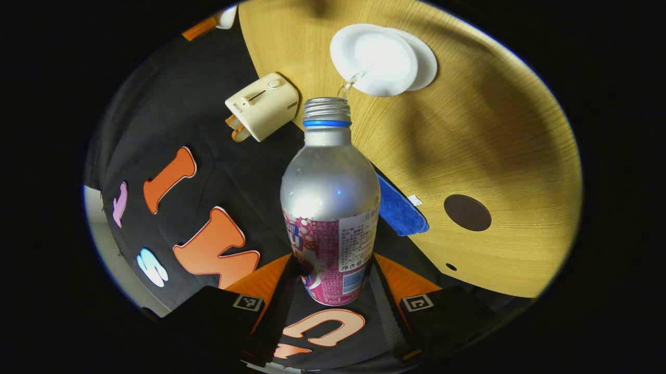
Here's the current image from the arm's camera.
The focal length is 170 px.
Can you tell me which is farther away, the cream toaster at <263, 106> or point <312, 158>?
cream toaster at <263, 106>
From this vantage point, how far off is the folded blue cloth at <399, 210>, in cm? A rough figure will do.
35
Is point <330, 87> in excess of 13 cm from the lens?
yes
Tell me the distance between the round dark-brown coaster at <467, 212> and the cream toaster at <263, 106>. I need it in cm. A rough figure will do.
39
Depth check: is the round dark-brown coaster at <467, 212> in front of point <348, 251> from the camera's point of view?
no
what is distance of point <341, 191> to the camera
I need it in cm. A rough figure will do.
8
